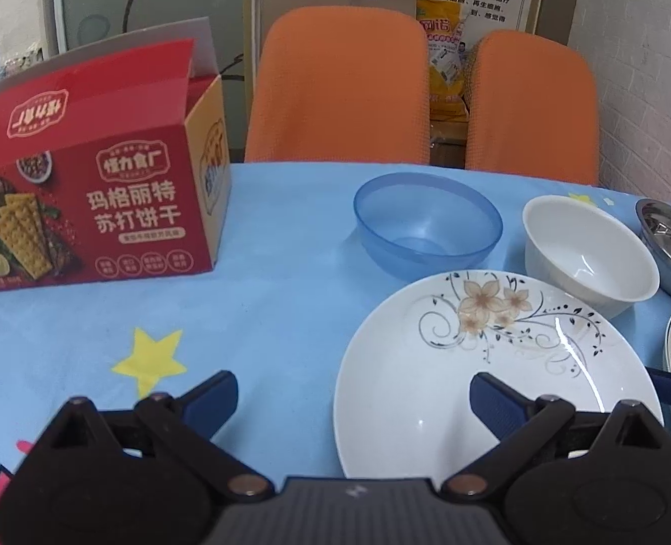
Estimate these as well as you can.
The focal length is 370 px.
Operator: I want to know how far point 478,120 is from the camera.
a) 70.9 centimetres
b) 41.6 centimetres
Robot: a
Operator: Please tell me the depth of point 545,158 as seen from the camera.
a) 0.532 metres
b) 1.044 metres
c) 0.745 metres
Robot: c
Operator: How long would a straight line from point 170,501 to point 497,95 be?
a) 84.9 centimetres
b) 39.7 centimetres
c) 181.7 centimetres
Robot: a
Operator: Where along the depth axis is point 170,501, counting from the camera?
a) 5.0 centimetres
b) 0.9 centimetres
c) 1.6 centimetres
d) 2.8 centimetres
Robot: a
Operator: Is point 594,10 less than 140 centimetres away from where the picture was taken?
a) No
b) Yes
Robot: b
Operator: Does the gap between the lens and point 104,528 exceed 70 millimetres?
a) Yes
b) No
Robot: b
